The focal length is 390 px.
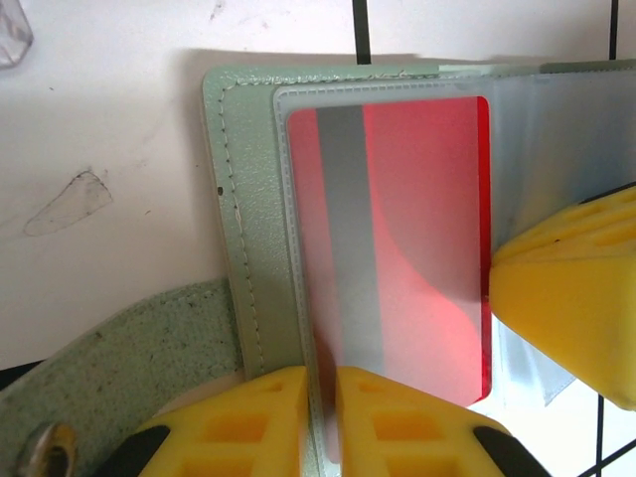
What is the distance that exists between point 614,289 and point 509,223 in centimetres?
4.1

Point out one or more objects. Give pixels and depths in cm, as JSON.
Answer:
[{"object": "card holder", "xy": [248, 209], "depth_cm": 7.9}]

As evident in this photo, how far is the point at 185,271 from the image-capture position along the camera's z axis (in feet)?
0.264

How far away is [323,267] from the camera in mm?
88

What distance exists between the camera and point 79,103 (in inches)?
2.73

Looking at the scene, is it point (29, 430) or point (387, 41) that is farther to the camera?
point (387, 41)

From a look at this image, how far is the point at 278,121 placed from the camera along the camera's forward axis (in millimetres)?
80

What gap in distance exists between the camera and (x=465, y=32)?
0.341 feet

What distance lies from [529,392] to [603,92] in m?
0.102

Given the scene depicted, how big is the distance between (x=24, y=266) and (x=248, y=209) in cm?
4.1

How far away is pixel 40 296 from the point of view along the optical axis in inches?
2.77

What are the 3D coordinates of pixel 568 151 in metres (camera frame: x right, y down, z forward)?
(0.080, -0.028, 0.123)

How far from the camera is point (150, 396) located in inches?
3.07

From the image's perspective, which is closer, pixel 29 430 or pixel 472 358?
pixel 29 430

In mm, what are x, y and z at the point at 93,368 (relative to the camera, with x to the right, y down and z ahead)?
(-41, 23, 71)

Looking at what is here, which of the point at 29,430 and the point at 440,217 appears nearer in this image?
the point at 29,430

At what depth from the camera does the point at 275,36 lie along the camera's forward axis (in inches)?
3.25
